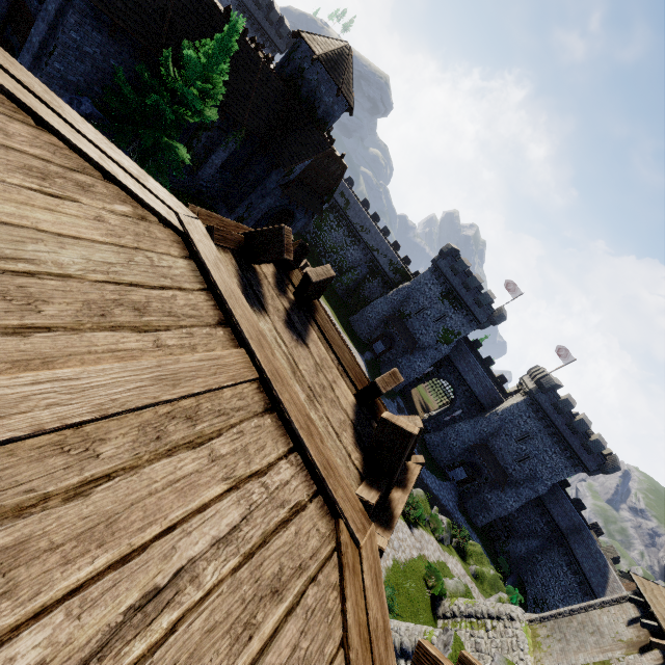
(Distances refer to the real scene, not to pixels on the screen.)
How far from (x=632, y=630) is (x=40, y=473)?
22988 mm

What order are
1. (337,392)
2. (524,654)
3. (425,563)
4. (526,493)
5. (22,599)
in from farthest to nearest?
(526,493), (425,563), (524,654), (337,392), (22,599)

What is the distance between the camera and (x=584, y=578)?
116ft

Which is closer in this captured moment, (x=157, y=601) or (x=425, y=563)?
(x=157, y=601)

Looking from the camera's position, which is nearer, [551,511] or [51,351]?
[51,351]

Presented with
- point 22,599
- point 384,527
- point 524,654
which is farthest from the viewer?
point 524,654

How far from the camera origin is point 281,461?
202cm

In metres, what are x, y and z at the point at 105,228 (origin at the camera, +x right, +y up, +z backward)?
(-1.37, 0.63, -2.01)

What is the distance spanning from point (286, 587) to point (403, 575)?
71.5ft

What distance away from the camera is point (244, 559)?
1518 mm

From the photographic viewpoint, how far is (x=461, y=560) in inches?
1118

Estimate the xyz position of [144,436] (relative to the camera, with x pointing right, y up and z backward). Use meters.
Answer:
(-0.83, -0.46, -1.46)

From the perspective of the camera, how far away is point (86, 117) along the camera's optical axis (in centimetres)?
1385

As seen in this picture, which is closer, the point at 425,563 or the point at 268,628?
the point at 268,628

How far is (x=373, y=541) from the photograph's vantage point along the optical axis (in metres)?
2.13

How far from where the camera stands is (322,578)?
1767 millimetres

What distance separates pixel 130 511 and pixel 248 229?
2.81 metres

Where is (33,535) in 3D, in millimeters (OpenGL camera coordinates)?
(-918, -624, -1021)

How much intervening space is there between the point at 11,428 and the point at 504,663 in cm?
2023

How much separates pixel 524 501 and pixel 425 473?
43.3 feet

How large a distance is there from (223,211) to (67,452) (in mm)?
27022

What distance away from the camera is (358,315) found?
156 feet

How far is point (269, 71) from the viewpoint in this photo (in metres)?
20.9
